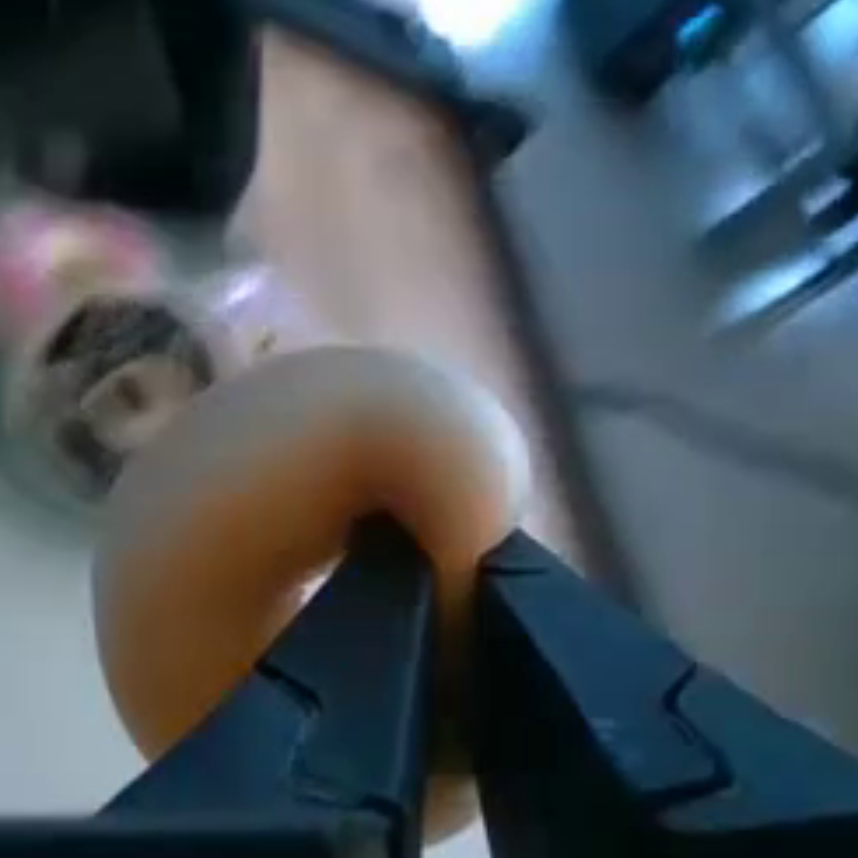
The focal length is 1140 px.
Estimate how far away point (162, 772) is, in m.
0.06
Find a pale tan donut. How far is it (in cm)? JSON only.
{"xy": [253, 523], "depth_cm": 10.1}
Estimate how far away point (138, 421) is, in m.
0.40
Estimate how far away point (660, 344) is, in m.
3.10
